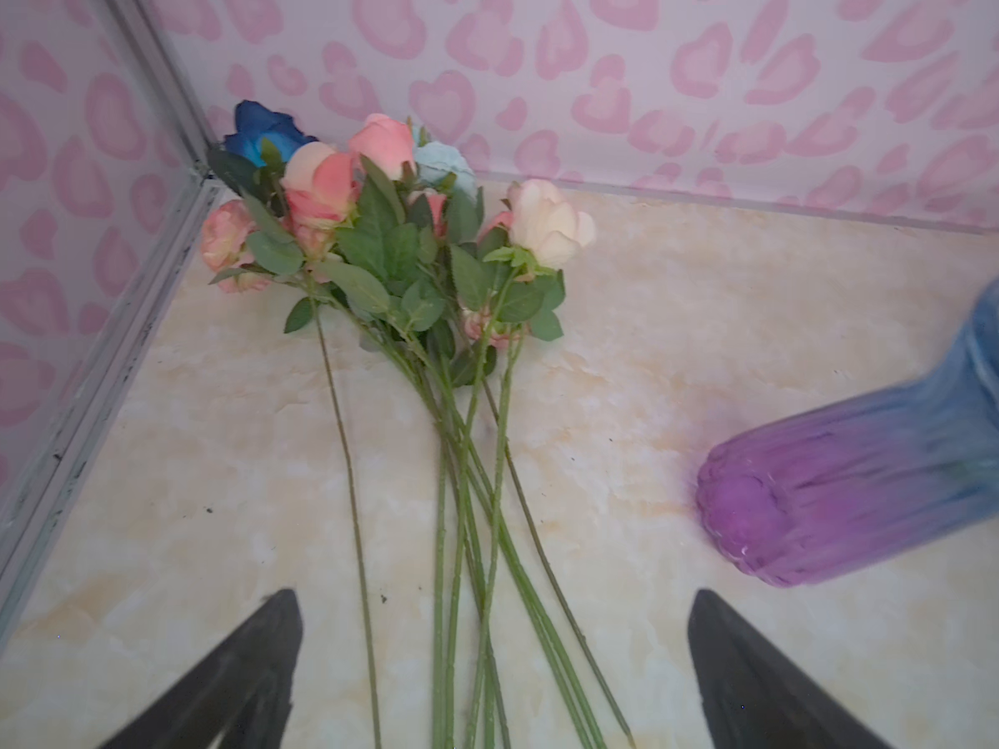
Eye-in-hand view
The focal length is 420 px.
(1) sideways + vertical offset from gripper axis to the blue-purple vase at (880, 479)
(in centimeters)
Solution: right 20.2, down 5.4
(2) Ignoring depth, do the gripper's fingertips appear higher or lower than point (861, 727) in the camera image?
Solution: higher
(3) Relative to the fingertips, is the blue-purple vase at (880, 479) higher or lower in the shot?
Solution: higher
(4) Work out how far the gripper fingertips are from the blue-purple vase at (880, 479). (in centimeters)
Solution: 23.4
